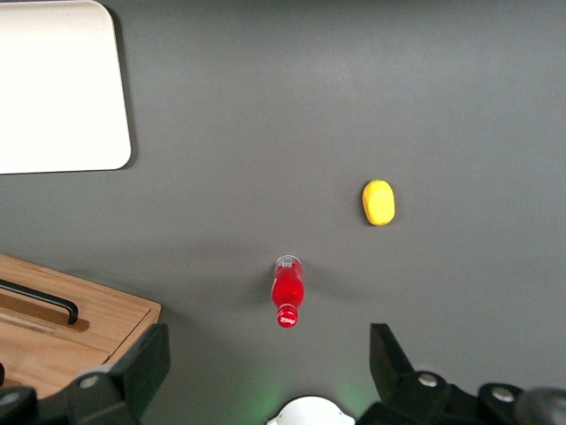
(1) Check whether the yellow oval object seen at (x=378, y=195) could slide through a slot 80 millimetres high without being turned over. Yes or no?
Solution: yes
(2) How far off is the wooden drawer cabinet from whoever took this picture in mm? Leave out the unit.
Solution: 466
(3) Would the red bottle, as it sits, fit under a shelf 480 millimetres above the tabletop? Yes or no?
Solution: yes
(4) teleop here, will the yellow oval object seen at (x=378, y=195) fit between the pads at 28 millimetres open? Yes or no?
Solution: no
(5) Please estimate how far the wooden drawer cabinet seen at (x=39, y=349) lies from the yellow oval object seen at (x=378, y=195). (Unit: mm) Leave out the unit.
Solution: 553
